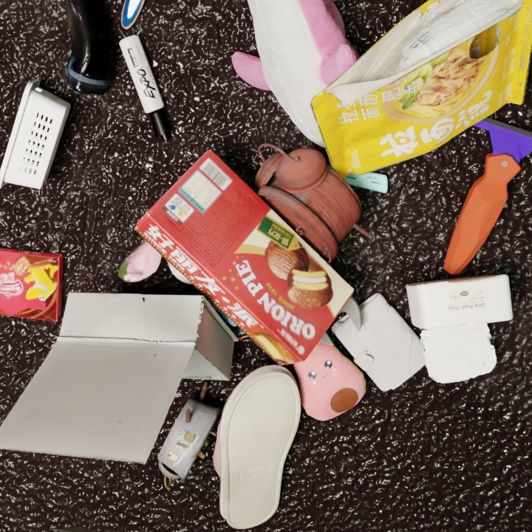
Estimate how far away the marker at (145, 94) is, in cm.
81.4
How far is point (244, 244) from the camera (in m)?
0.73
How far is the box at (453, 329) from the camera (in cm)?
82.4
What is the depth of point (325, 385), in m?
0.85
